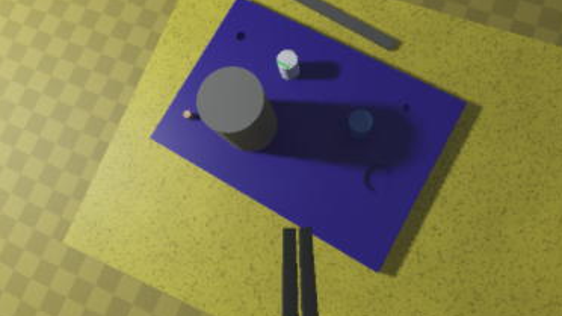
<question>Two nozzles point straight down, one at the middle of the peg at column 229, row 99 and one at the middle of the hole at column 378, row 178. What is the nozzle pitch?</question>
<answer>10 cm</answer>
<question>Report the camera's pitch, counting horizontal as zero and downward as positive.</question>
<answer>79 degrees</answer>
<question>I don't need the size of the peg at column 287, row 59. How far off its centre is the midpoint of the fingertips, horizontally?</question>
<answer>12 cm</answer>
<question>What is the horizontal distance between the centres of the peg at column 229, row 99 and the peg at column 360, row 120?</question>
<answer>8 cm</answer>
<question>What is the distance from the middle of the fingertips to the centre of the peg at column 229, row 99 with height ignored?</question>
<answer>9 cm</answer>
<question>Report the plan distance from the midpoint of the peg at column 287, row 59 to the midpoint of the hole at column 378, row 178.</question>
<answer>10 cm</answer>
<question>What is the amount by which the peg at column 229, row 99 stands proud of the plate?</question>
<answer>6 cm</answer>
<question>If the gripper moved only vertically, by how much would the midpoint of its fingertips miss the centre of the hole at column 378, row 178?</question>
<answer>6 cm</answer>
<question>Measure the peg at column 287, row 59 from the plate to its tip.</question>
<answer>2 cm</answer>
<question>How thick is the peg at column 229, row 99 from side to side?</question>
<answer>4 cm</answer>
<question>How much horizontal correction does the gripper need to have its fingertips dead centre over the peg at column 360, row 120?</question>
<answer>8 cm</answer>
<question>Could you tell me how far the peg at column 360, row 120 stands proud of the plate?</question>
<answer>2 cm</answer>
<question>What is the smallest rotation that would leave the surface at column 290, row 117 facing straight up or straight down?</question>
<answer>0 degrees</answer>
